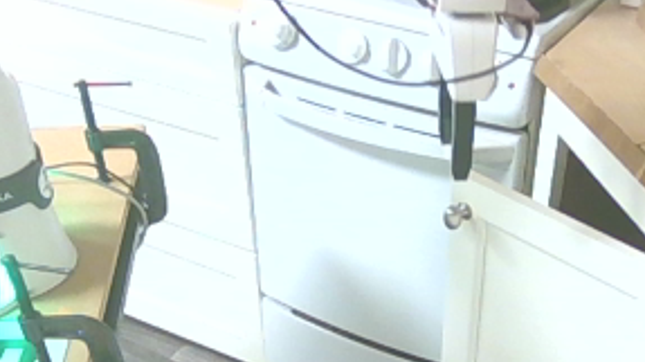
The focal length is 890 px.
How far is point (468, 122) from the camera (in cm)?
89.2
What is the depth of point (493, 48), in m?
0.816
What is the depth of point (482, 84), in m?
0.829
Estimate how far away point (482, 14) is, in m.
0.817
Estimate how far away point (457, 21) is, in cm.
81.0
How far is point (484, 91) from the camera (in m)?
0.833
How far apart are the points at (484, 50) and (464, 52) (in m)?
0.019
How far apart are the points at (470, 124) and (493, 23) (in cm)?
11.3
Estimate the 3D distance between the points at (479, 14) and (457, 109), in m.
0.099
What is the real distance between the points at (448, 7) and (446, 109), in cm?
18.8
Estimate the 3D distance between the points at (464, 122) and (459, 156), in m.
0.040
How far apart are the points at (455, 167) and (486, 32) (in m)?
0.159
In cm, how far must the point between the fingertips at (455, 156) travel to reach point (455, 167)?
4.9
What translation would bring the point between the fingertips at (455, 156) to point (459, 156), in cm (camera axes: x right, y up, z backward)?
0.3, -0.8, 5.4
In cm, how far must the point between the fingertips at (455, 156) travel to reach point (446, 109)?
5.7
